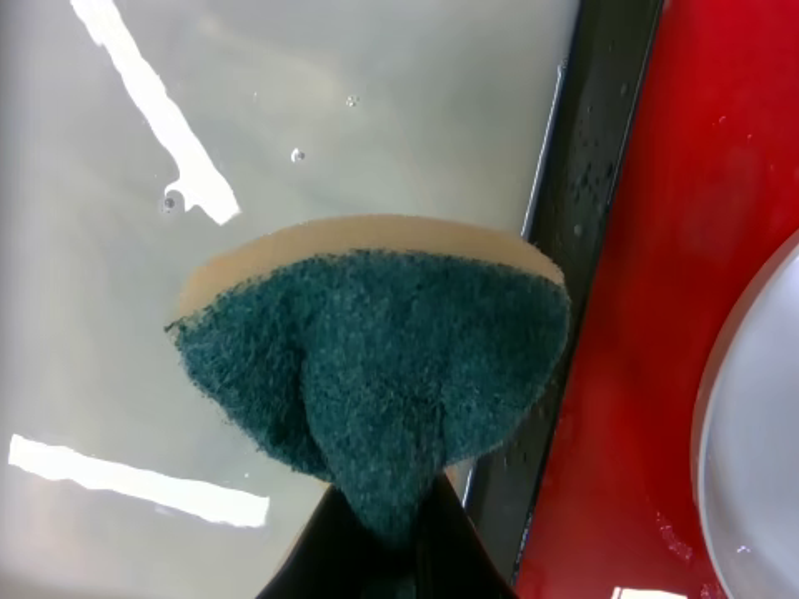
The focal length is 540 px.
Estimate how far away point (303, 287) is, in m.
0.073
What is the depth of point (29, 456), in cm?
17.9
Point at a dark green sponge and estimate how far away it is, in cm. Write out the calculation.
Position in the image: (372, 356)
Edges: (270, 453), (454, 256)
Span in pixels = sqrt((454 - 270)^2 + (453 - 256)^2) = 270 px
Actual span ≈ 3.9 cm
Distance = focal length * actual span / span in pixels = 540 * 3.9 / 270 = 7.8 cm
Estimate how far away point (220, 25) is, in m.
0.154
